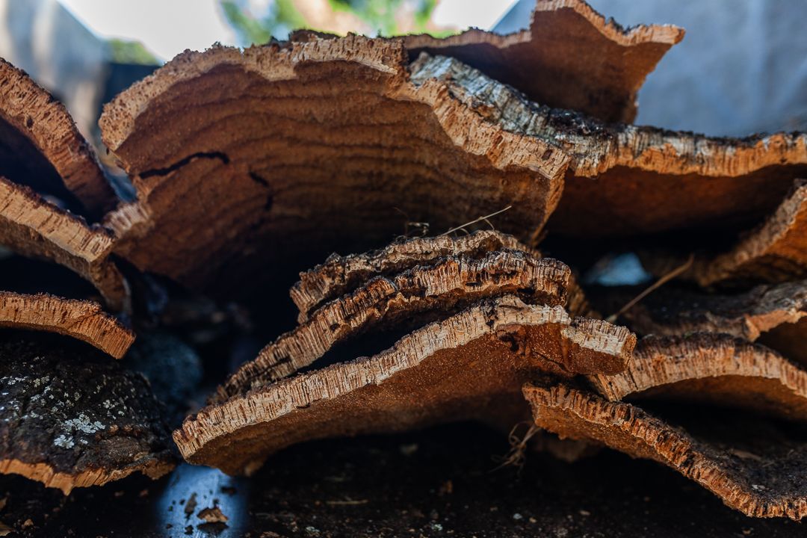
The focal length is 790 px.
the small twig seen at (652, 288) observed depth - 57cm
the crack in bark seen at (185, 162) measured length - 6cm
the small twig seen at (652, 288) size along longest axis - 8cm
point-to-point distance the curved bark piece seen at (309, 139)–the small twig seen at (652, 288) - 27cm
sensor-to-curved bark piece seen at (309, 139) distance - 53cm
